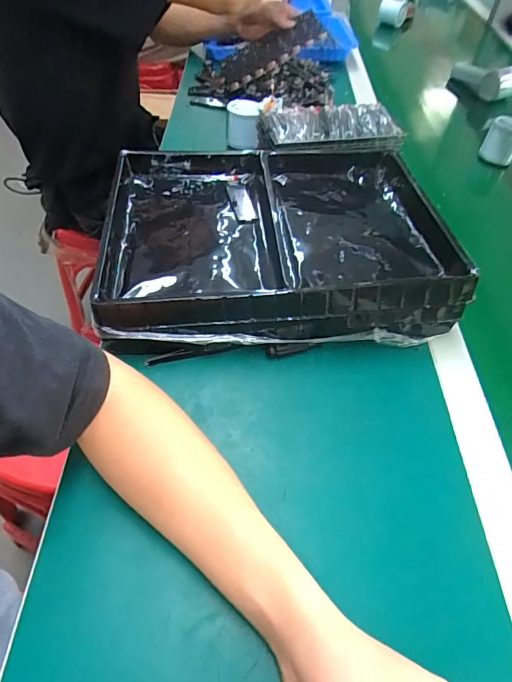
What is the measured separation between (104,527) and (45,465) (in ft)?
1.22

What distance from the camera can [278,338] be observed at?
0.43 meters

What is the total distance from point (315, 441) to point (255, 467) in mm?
59

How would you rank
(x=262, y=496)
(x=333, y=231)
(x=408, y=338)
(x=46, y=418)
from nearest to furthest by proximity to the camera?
(x=46, y=418)
(x=262, y=496)
(x=408, y=338)
(x=333, y=231)

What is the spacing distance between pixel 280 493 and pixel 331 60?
912mm

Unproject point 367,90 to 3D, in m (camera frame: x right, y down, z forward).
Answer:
(0.266, -0.600, 1.039)

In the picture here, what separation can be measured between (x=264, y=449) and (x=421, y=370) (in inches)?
7.50

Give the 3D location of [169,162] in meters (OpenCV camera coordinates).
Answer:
(-0.112, -0.232, 0.565)

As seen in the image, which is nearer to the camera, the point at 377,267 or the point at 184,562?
the point at 184,562

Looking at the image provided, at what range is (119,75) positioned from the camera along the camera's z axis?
2.789 feet

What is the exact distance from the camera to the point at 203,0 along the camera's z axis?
0.67 metres

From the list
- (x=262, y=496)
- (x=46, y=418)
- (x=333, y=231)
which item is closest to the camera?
(x=46, y=418)

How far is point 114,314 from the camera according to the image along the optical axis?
0.40m

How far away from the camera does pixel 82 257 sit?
1.02 meters

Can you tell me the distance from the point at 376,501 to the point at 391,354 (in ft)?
0.51

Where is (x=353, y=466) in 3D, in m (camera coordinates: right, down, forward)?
(0.086, 0.111, 0.383)

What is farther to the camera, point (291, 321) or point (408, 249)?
point (408, 249)

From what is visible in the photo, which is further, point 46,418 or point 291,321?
point 291,321

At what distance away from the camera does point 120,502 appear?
33.0cm

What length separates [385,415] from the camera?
16.42 inches

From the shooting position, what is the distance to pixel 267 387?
16.73 inches

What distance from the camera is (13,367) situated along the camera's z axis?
26.0cm

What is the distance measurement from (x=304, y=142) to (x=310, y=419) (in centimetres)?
39.7
